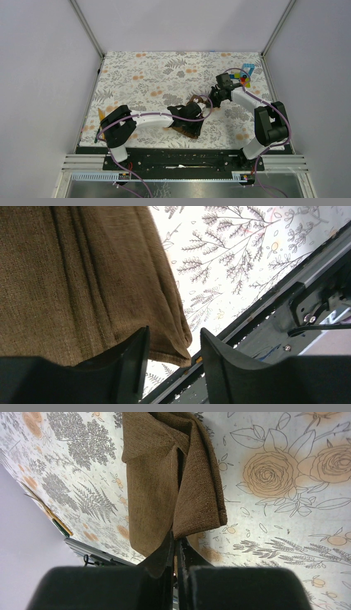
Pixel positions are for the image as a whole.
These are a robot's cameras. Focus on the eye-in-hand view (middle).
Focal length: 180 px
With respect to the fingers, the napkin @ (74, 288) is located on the left.
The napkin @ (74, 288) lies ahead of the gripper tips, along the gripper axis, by 9 mm.
